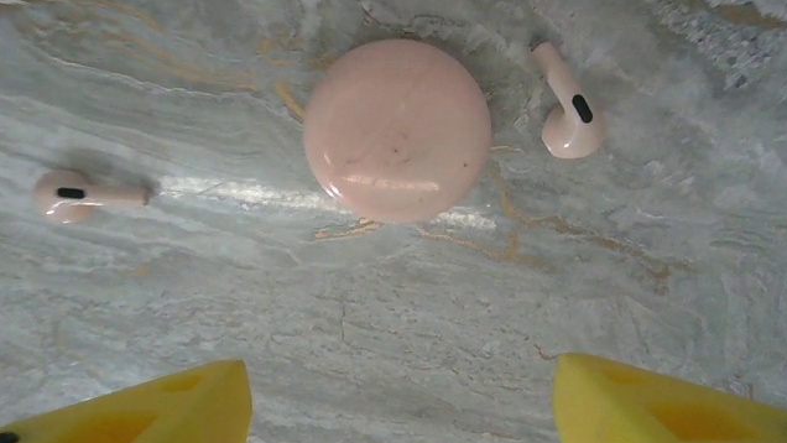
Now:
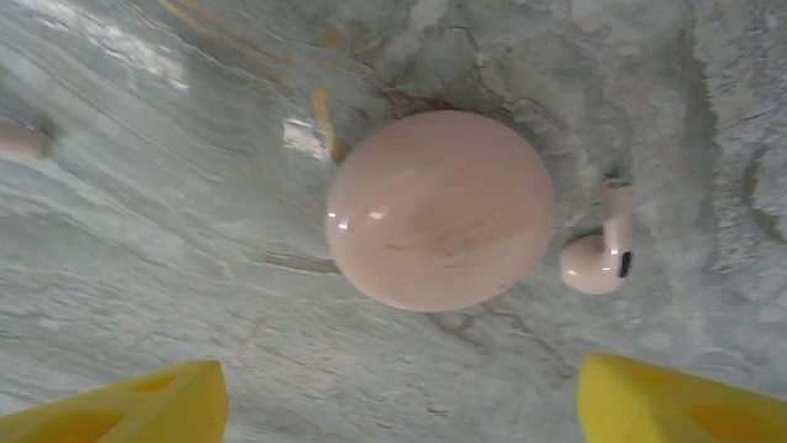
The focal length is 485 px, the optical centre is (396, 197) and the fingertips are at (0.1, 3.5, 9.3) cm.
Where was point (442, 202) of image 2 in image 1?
[364, 109]
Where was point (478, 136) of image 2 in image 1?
[372, 52]
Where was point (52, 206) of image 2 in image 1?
[170, 243]
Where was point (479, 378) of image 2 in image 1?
[567, 302]
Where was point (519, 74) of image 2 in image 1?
[399, 2]
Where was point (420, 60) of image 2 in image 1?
[326, 28]
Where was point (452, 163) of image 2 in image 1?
[358, 78]
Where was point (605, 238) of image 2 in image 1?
[556, 94]
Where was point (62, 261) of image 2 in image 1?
[192, 287]
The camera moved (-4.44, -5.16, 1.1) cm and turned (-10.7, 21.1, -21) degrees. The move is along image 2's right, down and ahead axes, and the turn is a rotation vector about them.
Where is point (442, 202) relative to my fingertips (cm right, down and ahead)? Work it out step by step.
Match in image 1: (364, 109)
Lens distortion: small
Without the rotation = (364, 109) rotated by (10.7, -21.1, 21) degrees = (227, -43)
Disparity in y = -43 - 202 = -245 px
Pixels from centre = -43 - 197 = -240 px
Depth = (focal length × move down - pixels from centre × move ahead) / disparity = (485 × (-5.16) - (-240) × 1.1) / (-245) = (-2502.6 - (-264)) / (-245) = -2238.6 / (-245) = 9.1 cm
Right of the camera = (x - centre x) × depth / focal length = (442 - 396) × 9.1 / 485 = 0.9 cm
Down from the camera = (y - centre y) × depth / focal length = (202 - 197) × 9.1 / 485 = 0.1 cm
From the fingertips = (right, down, depth) - fingertips = (0.9, 0.1, 9.1) - (0.1, 3.5, 9.3) = (0.8, -3.4, -0.2) cm
Would the fingertips close on that exact spot? no
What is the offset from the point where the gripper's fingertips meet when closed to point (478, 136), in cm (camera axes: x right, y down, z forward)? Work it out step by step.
Match in image 1: (372, 52)
Lens distortion: small
Without the rotation = (372, 52) rotated by (10.7, -21.1, 21) degrees = (258, -102)
Disparity in y = -102 - 136 = -238 px
Pixels from centre = -102 - 197 = -299 px
Depth = (focal length × move down - pixels from centre × move ahead) / disparity = (485 × (-5.16) - (-299) × 1.1) / (-238) = (-2502.6 - (-328.9)) / (-238) = -2173.7 / (-238) = 9.1 cm
Right of the camera = (x - centre x) × depth / focal length = (478 - 396) × 9.1 / 485 = 1.5 cm
Down from the camera = (y - centre y) × depth / focal length = (136 - 197) × 9.1 / 485 = -1.1 cm
From the fingertips = (right, down, depth) - fingertips = (1.5, -1.1, 9.1) - (0.1, 3.5, 9.3) = (1.4, -4.6, -0.2) cm
Would the fingertips close on that exact spot? no
